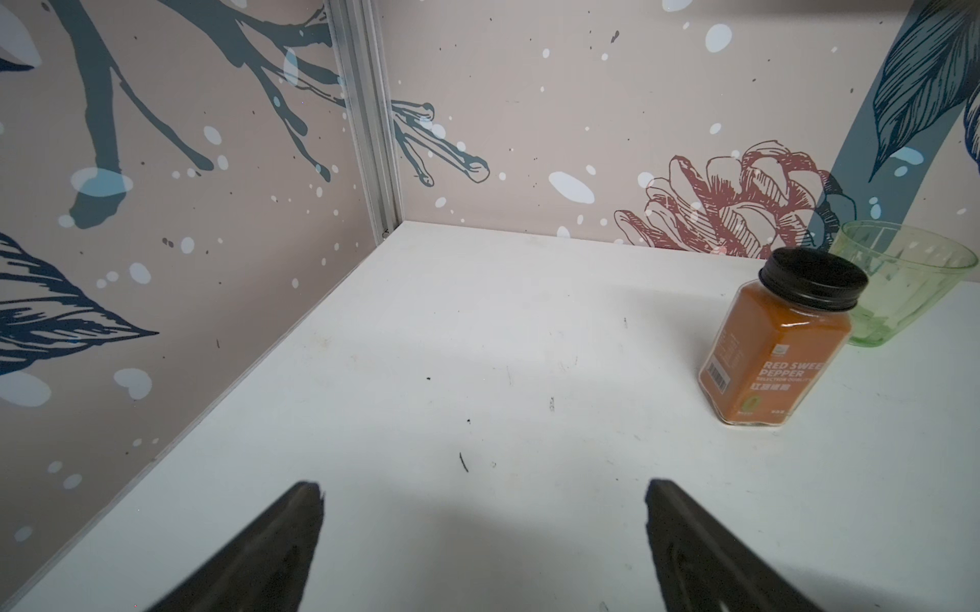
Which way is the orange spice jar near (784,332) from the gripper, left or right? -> Right.
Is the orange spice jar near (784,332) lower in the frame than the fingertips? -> No.
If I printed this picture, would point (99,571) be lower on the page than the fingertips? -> Yes.
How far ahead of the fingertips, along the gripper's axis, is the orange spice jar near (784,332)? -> 9.7 cm.
